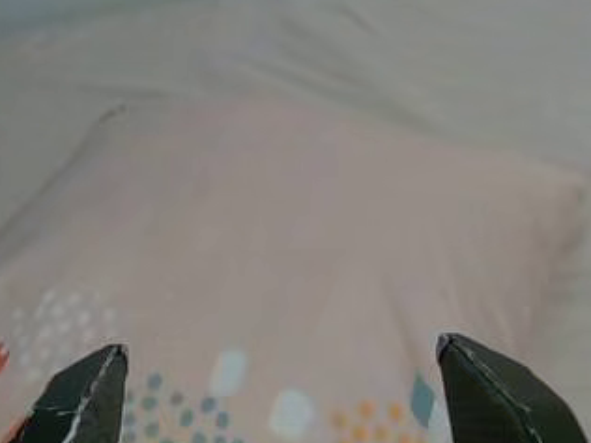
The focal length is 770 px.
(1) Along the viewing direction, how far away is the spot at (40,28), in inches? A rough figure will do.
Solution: Depth: 35 inches.
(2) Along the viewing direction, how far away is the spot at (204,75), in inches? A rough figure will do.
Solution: Depth: 31 inches.
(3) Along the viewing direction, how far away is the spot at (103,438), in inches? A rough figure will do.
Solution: Depth: 4 inches.
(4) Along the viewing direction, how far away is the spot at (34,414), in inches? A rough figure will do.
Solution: Depth: 4 inches.
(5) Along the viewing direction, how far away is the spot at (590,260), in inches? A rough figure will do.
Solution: Depth: 22 inches.
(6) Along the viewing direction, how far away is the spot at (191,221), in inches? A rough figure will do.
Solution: Depth: 17 inches.
